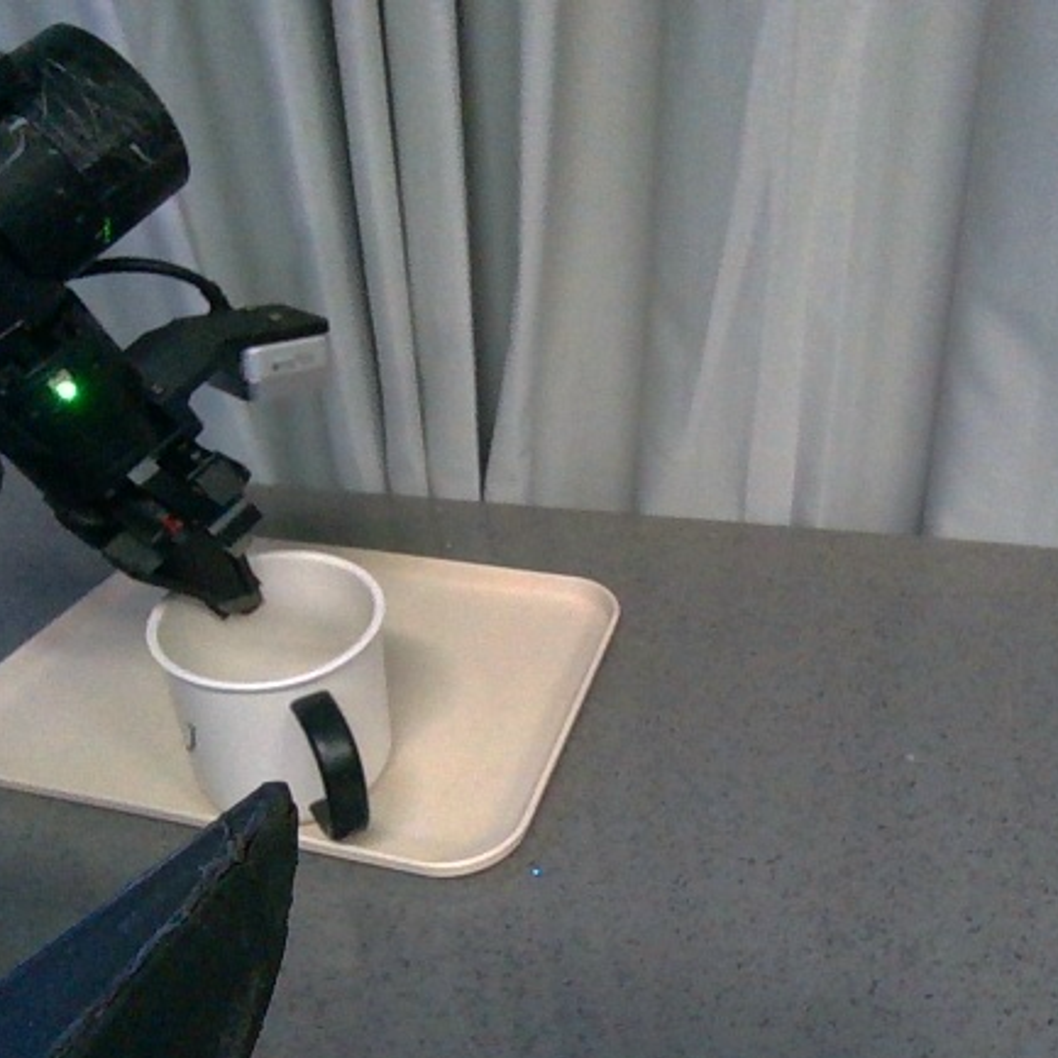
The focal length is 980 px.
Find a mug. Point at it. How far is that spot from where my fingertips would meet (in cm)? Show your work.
Where the fingertips would meet: at (697, 816), depth ≈ 10.0 cm
Mug: at (274, 685), depth ≈ 37.5 cm
Ahead = object depth − fingertip depth = 37.5 − 10.0 = 27.5 cm
Right of the fingertips ≈ -14.2 cm
Down from the fingertips ≈ 1.1 cm
Total distance = √(ahead² + right² + down²) = √(27.5² + (-14.2)² + 1.1²) = 31.0 cm
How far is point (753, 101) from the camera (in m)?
0.483
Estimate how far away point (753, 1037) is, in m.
0.339
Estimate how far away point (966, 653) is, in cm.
53.1
